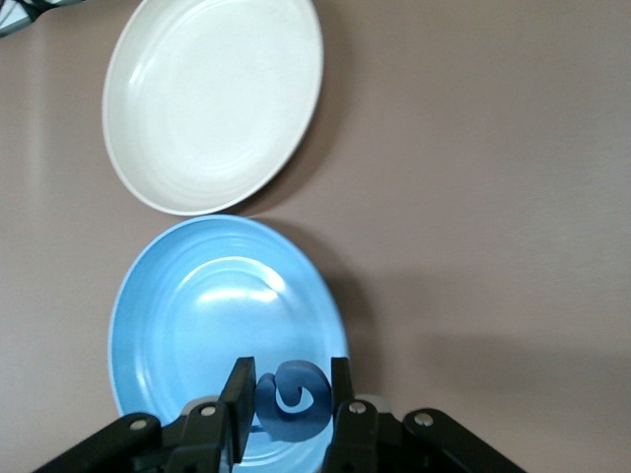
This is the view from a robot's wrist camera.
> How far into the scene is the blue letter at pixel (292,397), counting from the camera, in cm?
Roughly 13.9 centimeters
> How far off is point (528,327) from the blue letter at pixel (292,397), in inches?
Roughly 5.9 inches
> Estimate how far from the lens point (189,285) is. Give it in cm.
Roughly 30.1 centimeters
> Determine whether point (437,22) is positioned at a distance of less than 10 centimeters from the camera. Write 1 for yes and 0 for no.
0
